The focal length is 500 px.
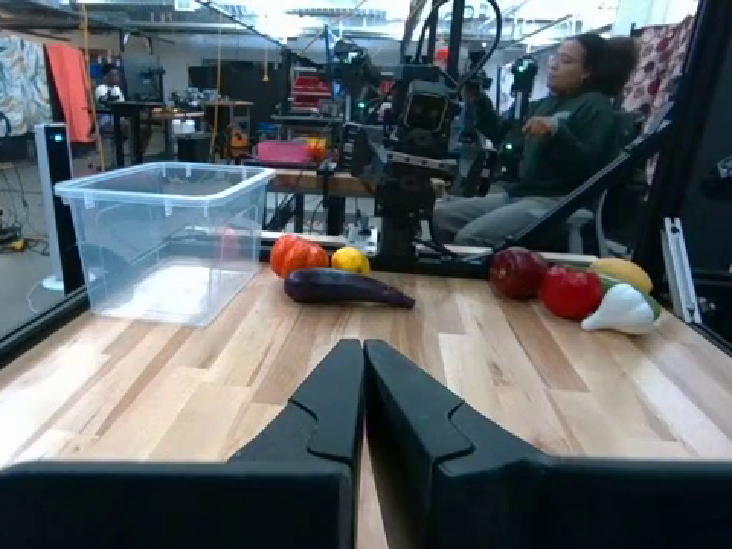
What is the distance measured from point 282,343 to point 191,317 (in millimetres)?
111

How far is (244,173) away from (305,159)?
142.8 cm

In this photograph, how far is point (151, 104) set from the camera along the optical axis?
466.9cm

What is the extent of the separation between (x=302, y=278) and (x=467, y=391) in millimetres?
253

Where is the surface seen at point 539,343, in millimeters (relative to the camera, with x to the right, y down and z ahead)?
(191, 77, 567)

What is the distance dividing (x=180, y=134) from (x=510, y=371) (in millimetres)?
5188

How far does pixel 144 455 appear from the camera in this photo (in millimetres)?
340

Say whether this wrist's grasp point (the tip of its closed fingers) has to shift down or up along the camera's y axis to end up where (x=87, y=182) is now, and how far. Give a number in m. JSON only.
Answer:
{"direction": "up", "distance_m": 0.125}

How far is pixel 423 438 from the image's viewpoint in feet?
0.211

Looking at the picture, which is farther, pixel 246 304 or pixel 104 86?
pixel 104 86

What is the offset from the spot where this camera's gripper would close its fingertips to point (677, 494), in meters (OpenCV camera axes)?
(0.022, -0.004, -0.072)

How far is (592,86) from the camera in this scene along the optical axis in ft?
7.081

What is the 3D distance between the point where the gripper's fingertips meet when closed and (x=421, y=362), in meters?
0.403

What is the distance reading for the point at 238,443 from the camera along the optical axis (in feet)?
1.195

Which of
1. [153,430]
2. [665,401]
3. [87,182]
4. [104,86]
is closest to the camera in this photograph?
[153,430]

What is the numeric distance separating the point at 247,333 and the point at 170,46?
17.239 ft

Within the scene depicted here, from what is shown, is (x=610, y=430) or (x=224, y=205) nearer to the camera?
(x=610, y=430)

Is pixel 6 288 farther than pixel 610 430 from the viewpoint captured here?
Yes

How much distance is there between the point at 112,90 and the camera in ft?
14.787

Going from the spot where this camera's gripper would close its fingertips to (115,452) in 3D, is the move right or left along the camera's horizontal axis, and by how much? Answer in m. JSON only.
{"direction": "left", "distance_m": 0.182}

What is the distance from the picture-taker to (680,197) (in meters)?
0.711

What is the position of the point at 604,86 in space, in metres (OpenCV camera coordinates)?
(0.995, -0.791, 2.163)

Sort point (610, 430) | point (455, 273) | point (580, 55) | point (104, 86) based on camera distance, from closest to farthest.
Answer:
point (610, 430), point (455, 273), point (580, 55), point (104, 86)

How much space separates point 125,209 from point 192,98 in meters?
4.981

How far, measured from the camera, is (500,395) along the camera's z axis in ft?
1.499

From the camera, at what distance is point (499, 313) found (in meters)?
0.640

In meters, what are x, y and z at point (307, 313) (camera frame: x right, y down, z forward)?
(-0.072, 0.047, 0.596)
